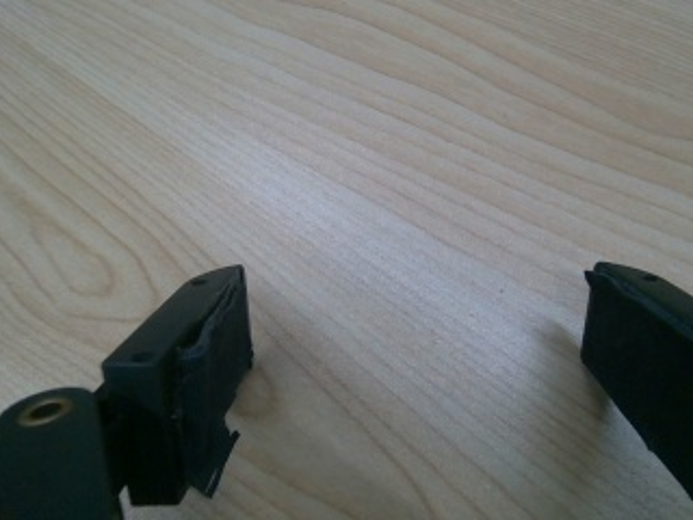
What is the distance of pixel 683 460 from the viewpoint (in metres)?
0.063

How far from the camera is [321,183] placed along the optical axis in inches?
5.09

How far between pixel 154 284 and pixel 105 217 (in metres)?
0.026

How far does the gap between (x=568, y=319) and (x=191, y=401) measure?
83mm

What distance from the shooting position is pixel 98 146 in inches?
5.52

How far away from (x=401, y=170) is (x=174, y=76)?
0.265ft

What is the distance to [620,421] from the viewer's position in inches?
3.74

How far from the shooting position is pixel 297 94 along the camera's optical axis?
147 mm

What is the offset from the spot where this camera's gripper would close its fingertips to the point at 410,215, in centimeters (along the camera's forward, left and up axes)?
(1.1, 0.0, 1.8)

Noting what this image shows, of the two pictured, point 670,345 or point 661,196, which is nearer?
point 670,345

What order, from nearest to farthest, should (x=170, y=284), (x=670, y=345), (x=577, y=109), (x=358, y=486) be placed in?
(x=670, y=345) → (x=358, y=486) → (x=170, y=284) → (x=577, y=109)

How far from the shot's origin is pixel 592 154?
0.423 feet

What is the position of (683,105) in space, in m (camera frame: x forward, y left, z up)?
(0.137, -0.103, 0.048)

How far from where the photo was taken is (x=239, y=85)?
150mm

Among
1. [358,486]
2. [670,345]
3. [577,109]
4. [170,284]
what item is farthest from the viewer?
[577,109]

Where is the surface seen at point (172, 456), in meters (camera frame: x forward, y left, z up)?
(0.064, 0.023, -0.026)

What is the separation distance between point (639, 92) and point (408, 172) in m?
0.080

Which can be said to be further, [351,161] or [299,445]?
[351,161]

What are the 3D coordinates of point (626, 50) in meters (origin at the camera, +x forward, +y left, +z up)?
(0.149, -0.093, 0.070)

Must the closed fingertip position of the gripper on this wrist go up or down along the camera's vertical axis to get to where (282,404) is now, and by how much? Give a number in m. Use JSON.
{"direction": "down", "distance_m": 0.024}

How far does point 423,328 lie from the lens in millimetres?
108

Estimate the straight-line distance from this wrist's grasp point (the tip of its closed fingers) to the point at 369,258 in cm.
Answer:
1.4

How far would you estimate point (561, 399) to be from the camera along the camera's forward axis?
98 millimetres

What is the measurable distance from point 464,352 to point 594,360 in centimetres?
2.7

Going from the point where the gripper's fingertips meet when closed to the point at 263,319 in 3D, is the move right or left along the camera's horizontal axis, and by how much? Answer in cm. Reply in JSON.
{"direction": "left", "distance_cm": 3.6}

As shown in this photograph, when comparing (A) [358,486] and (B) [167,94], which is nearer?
(A) [358,486]
